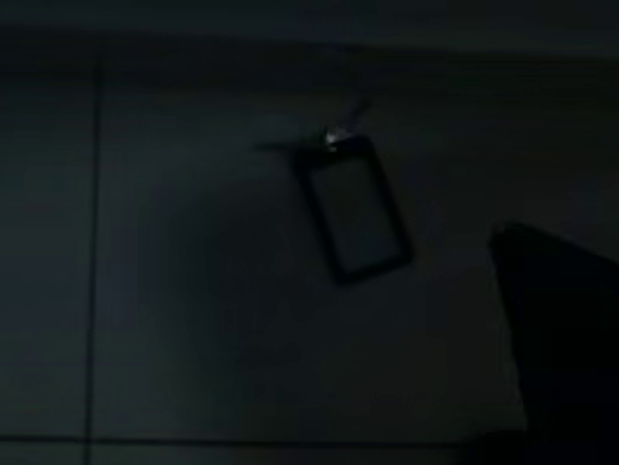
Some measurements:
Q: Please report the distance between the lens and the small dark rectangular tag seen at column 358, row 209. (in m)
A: 0.733
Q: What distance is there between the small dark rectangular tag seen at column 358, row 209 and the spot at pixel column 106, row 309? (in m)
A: 0.204
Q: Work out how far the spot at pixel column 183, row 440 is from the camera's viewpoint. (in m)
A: 0.665
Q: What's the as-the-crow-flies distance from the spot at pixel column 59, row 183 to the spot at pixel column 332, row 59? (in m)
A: 0.216
